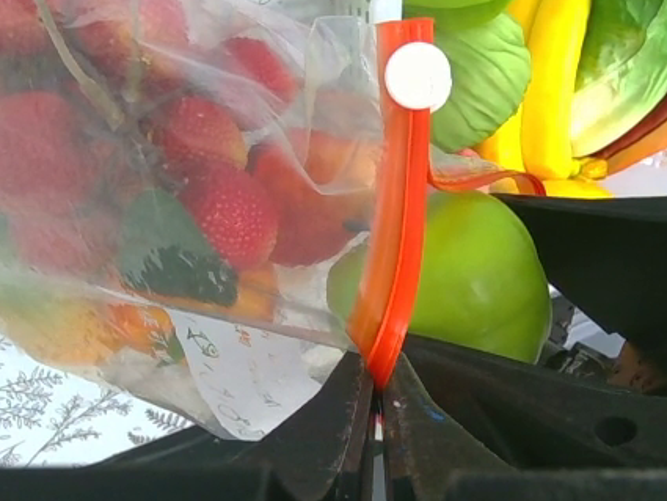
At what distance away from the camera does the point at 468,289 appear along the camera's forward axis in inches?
7.24

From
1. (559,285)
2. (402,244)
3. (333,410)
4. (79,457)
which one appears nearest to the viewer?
(333,410)

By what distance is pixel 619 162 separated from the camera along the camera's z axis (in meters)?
0.506

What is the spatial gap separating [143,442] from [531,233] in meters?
0.324

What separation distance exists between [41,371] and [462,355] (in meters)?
0.294

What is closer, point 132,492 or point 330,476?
point 132,492

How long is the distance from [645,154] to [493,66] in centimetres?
24.3

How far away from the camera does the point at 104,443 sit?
414 millimetres

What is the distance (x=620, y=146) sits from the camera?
1.623ft

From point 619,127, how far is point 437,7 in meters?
0.213

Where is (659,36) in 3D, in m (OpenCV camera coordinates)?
(0.208, -0.136, 0.381)

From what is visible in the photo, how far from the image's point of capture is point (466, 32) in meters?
0.326

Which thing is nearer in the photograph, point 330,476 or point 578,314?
point 330,476

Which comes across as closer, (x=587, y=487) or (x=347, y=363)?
(x=587, y=487)

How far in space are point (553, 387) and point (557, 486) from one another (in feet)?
0.422

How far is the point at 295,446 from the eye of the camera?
3.32 inches

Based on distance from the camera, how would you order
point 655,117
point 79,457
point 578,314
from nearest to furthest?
1. point 79,457
2. point 655,117
3. point 578,314

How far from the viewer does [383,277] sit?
12.5cm

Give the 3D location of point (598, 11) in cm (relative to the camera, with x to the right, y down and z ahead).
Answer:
(17.0, -15.3, 38.8)

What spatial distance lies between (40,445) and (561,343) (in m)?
0.514

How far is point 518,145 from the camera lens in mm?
431

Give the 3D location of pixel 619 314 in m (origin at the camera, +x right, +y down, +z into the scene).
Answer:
(0.107, 0.024, 0.222)

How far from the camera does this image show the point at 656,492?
3.1 centimetres
